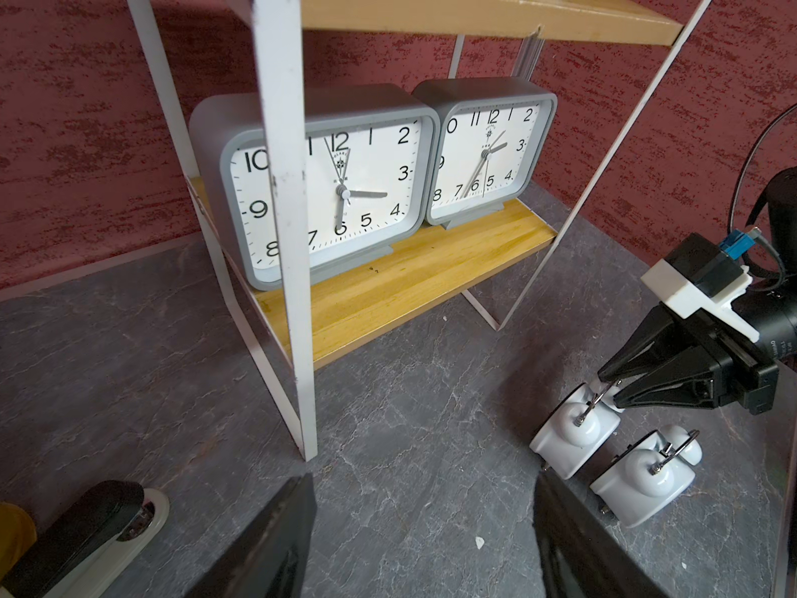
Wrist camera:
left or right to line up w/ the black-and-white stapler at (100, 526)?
Left.
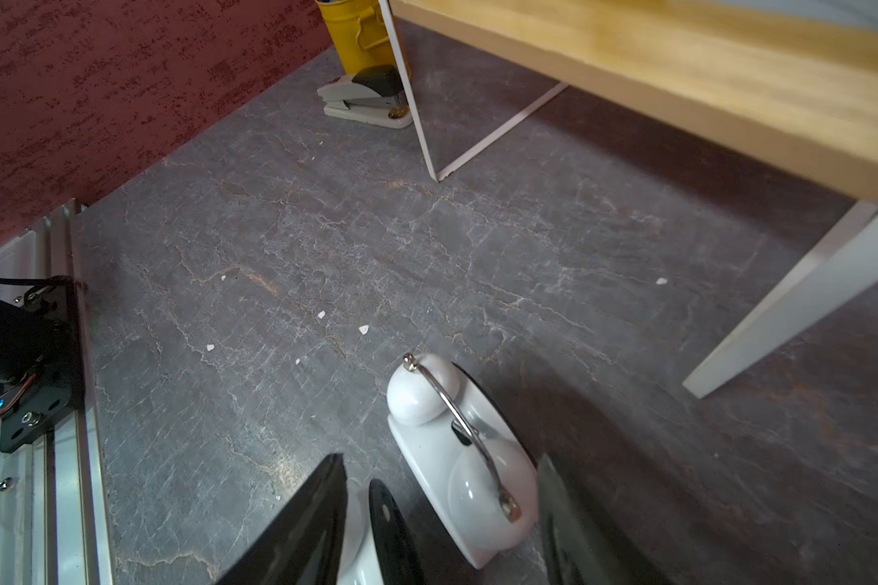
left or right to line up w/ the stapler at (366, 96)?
Left.
